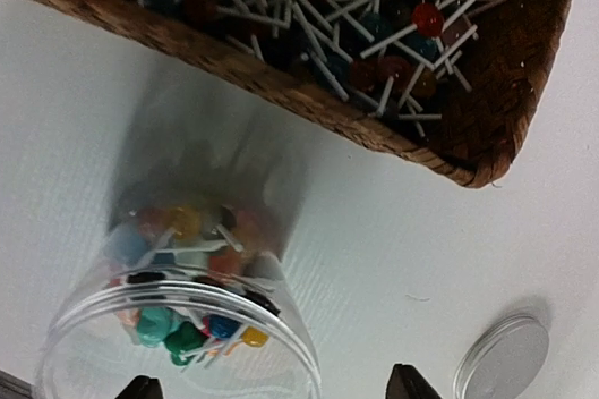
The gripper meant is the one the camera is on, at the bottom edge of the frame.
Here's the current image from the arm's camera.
Along the gripper's pointing direction, how far is the fingertip plane from the round silver metal lid?
a: 5.3 centimetres b: 32.0 centimetres c: 17.5 centimetres d: 9.6 centimetres
Answer:
d: 9.6 centimetres
Need the left-right offset of the round silver metal lid wrt the fingertips.
a: 18.1 centimetres right b: 18.1 centimetres left
Answer:
a: 18.1 centimetres right
